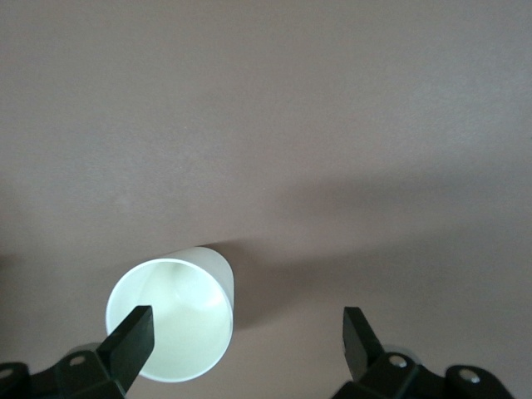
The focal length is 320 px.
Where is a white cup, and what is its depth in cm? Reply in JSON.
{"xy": [187, 286], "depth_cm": 27.3}
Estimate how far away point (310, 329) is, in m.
0.276
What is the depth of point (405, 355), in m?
0.106
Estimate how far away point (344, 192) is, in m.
0.268
